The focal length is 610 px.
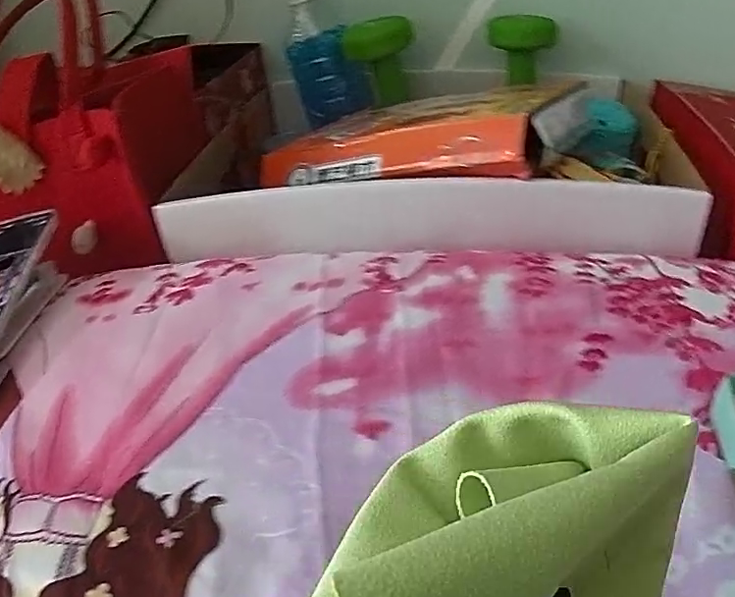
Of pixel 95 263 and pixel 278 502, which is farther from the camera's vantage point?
pixel 95 263

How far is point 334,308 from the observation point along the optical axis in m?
0.361

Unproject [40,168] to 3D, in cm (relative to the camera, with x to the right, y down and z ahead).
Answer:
(-28.2, -12.6, 45.8)

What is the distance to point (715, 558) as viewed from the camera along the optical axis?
0.199m

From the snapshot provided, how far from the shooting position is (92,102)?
0.433m

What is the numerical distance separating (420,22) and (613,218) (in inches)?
14.59

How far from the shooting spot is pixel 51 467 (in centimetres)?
29.2

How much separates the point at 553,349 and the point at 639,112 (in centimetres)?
38.8

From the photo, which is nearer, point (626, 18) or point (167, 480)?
point (167, 480)

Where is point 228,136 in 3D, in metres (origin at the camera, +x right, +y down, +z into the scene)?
(-0.143, -0.165, 0.583)

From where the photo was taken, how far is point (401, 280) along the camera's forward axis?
0.378 metres

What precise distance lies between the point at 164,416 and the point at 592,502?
0.266 m

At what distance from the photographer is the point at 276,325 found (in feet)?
1.167

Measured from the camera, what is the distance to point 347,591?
82 mm

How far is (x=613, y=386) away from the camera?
286 millimetres

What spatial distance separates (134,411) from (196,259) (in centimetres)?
17.4

